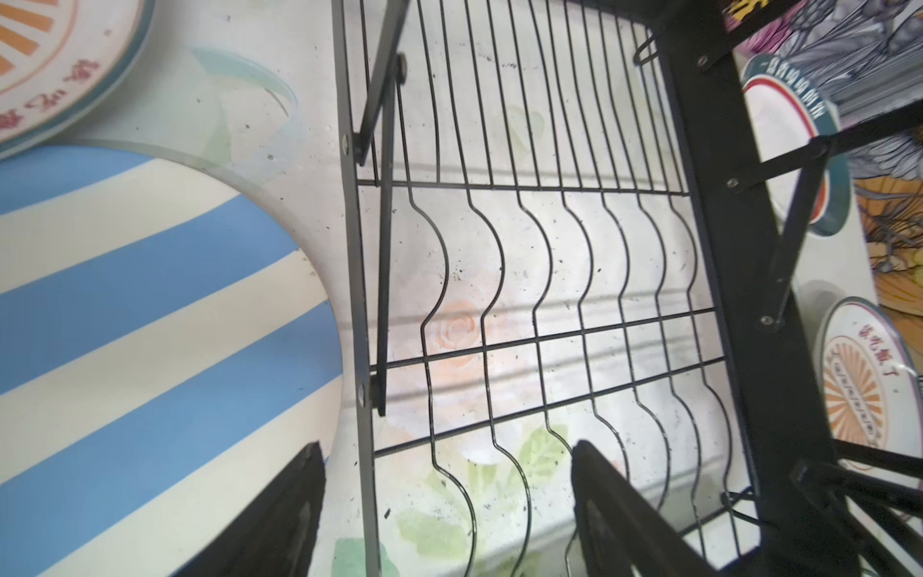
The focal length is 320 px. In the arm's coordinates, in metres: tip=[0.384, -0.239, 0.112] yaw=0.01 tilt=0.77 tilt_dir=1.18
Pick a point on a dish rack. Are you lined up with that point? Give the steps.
Dish rack: pixel (572, 255)
Going straight down, the gripper lands at: (387, 415)
Gap right in the picture ≈ 0.125 m
Gap up in the picture ≈ 0.095 m
Picture right, in the arm's axes = (cos(yaw), sin(yaw)) = (cos(0.01), sin(0.01)) = (1.000, 0.010)
Picture up, in the arm's axes = (-sin(yaw), cos(yaw)) = (-0.010, 1.000)
Move = gap right × picture right + gap up × picture up = 0.125 × (1.000, 0.010) + 0.095 × (-0.010, 1.000) = (0.124, 0.096) m
New position = tip + move = (0.384, -0.239) + (0.124, 0.096) = (0.508, -0.143) m
Length of the move = √(0.124² + 0.096²) = 0.157 m
Lined up (within 0.02 m)? 0.157 ≥ 0.02, so no
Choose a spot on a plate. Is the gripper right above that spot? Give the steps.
Plate: pixel (171, 375)
Going straight down, the gripper lands at: (387, 415)
Gap right in the picture ≈ -0.099 m
Gap up in the picture ≈ 0.022 m
Picture right, in the arm's axes = (cos(yaw), sin(yaw)) = (cos(0.01), sin(0.01)) = (1.000, 0.010)
Picture up, in the arm's axes = (-sin(yaw), cos(yaw)) = (-0.010, 1.000)
Move = gap right × picture right + gap up × picture up = -0.099 × (1.000, 0.010) + 0.022 × (-0.010, 1.000) = (-0.099, 0.021) m
New position = tip + move = (0.384, -0.239) + (-0.099, 0.021) = (0.285, -0.218) m
Length of the move = √((-0.099)² + 0.021²) = 0.101 m
Lined up (within 0.02 m)? 0.101 ≥ 0.02, so no
